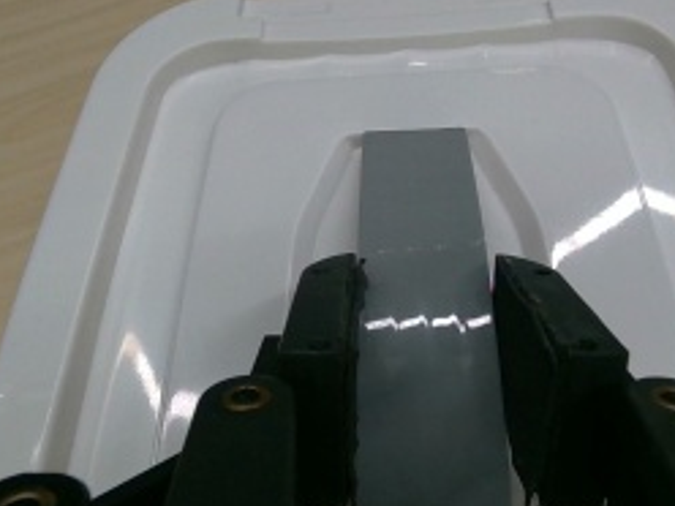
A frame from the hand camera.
Comparing pixel (x=17, y=387) and pixel (x=417, y=148), the smaller distance from the camera belongs to pixel (x=17, y=387).
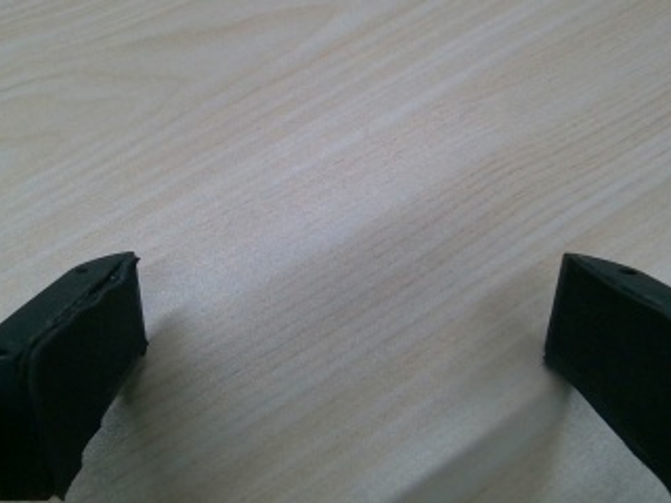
Comparing pixel (x=154, y=315) and pixel (x=370, y=122), the smaller distance from the camera belongs to pixel (x=154, y=315).
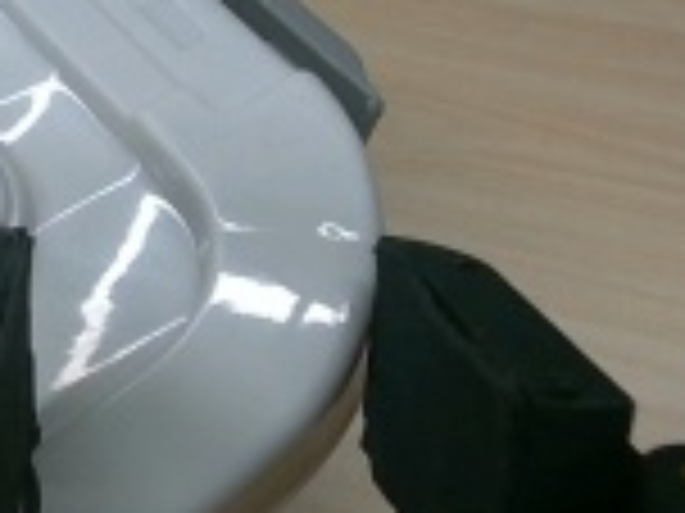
Comparing pixel (x=192, y=133) and pixel (x=673, y=224), the smaller distance from the camera belongs to pixel (x=192, y=133).
